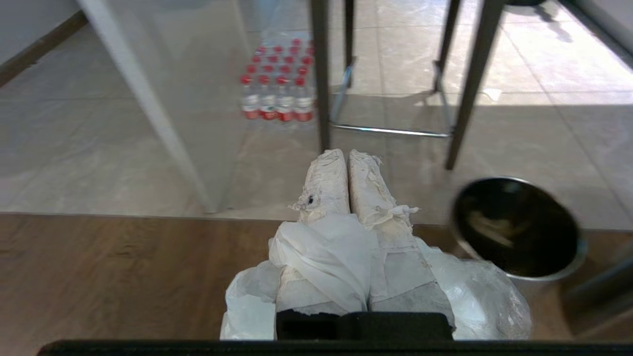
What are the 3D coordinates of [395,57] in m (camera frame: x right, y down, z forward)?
(0.364, -0.572, 1.484)

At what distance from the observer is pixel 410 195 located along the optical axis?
0.949 metres

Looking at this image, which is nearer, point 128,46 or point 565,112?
point 128,46

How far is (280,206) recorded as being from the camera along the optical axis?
37.65 inches

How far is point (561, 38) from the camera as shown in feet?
4.933

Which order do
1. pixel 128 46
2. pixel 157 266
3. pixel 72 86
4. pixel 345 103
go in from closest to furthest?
1. pixel 128 46
2. pixel 157 266
3. pixel 345 103
4. pixel 72 86

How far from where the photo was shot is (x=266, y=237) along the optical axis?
89.5 cm

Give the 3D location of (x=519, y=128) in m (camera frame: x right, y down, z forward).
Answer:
(0.709, -0.181, 1.110)

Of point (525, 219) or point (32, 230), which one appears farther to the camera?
point (32, 230)

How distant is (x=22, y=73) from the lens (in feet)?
5.401

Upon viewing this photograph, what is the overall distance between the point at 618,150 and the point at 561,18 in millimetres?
1027

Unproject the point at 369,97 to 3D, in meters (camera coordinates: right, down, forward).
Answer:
(0.211, -0.334, 1.288)

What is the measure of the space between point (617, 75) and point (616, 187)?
26.21 inches

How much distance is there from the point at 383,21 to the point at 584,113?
1072 millimetres

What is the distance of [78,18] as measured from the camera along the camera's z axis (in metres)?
1.996

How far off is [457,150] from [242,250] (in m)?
0.679

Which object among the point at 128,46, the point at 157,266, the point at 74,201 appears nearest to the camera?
the point at 128,46

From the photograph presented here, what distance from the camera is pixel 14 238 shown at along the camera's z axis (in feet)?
3.114

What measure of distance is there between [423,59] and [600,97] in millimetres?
682

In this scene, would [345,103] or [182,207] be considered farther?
[345,103]

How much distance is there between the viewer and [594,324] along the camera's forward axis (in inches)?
26.06

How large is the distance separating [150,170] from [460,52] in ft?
4.645

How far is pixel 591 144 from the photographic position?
3.399 feet
